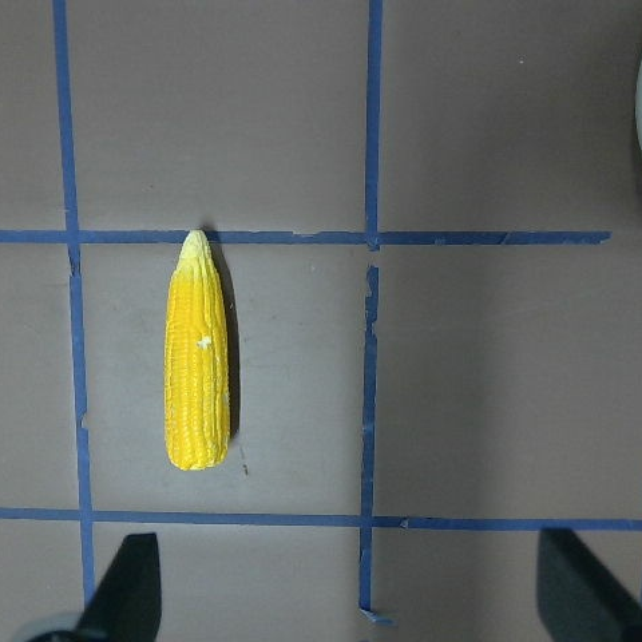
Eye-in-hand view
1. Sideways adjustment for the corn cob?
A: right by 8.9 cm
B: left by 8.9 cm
B: left by 8.9 cm
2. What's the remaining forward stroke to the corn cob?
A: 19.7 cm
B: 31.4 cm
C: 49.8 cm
B: 31.4 cm
